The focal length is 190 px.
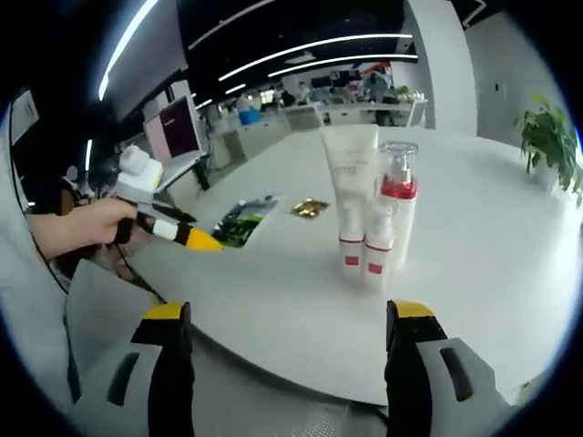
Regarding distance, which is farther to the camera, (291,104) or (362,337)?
(291,104)

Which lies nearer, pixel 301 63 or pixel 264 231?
pixel 264 231

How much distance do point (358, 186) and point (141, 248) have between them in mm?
607

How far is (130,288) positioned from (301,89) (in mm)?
4895

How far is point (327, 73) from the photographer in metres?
3.550

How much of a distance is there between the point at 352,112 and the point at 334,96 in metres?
2.122

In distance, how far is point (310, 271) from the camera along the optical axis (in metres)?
0.273

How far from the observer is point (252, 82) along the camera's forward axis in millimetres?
3747

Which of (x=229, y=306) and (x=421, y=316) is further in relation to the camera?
(x=229, y=306)

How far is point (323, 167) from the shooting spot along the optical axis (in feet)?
1.924

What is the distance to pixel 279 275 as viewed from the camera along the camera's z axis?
0.926 feet

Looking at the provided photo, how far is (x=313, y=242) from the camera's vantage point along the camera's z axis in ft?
1.051

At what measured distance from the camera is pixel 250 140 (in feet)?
8.936

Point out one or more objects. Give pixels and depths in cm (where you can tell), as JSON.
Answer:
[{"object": "tall white tube", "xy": [350, 177], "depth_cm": 19.1}, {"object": "white bench", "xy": [510, 273]}, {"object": "clear pump bottle", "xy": [396, 195]}]

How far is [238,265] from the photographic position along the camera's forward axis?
320 mm

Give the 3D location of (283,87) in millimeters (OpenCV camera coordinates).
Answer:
(-112, -3175, 3874)

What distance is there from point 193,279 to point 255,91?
4.842 metres

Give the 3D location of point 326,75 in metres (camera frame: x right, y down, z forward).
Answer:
(0.904, -3.427, 3.577)
